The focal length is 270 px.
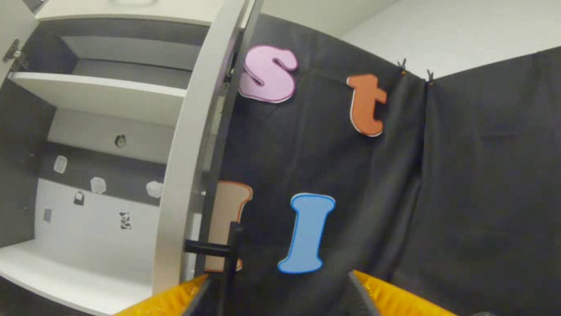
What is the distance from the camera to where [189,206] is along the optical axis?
0.138 m

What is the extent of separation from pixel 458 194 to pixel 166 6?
103.4 centimetres

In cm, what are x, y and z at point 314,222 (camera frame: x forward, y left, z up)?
(79.2, -10.9, -23.1)

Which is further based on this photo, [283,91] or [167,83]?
[283,91]

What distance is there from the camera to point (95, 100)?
0.442 m

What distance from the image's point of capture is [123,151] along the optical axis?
59.2 centimetres

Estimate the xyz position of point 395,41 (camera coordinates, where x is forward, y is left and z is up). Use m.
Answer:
(1.462, -0.771, 0.894)

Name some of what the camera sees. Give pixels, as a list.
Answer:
- dark door handle (233, 250)

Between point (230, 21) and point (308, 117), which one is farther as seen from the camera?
point (308, 117)

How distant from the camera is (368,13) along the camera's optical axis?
5.887 ft

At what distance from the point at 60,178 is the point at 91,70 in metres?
0.362

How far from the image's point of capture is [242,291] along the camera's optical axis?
69.1 cm

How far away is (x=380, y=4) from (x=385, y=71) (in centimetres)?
124.5

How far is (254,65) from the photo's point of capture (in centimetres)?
80.3

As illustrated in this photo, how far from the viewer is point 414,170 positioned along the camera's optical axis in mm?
926

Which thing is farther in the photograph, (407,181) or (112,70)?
(407,181)

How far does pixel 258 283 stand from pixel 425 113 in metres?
1.011

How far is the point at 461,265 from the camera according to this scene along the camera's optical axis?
2.048 ft
